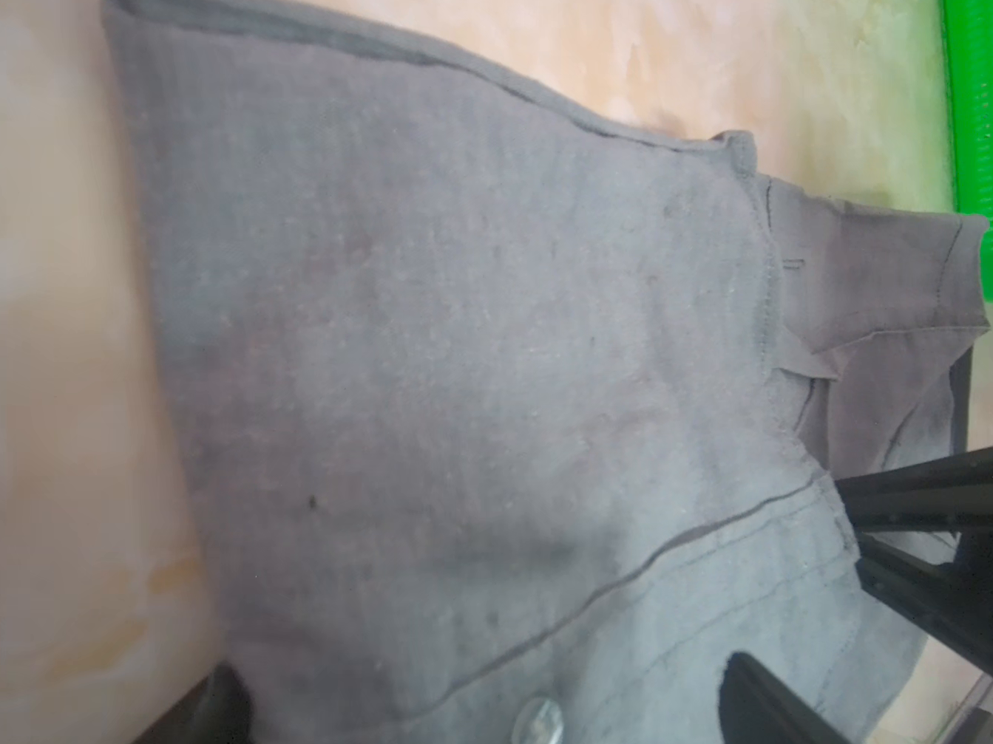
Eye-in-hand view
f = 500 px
up-down alignment to the shiny button, tool frame: 16 millimeters down.
sideways move to the shiny button: 11 millimeters to the right.
the shiny button depth (from camera): 101 millimeters.
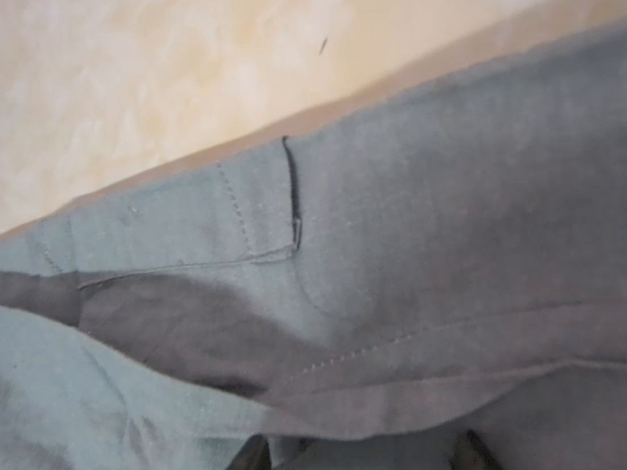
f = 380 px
up-down alignment to the grey cloth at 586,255, tool frame: 46 millimeters up.
sideways move to the grey cloth: 51 millimeters to the right.
the grey cloth depth (from camera): 85 millimeters.
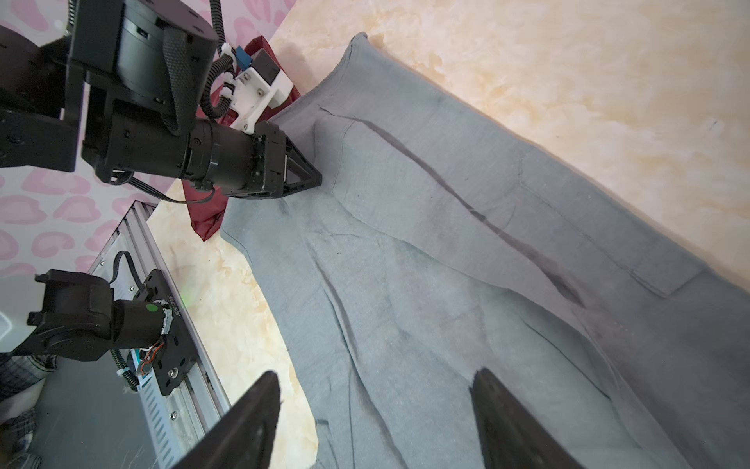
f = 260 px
sideways move to the grey cloth at 454,259: 81 millimeters to the right.
the grey cloth at 454,259 depth (from camera): 252 millimeters.
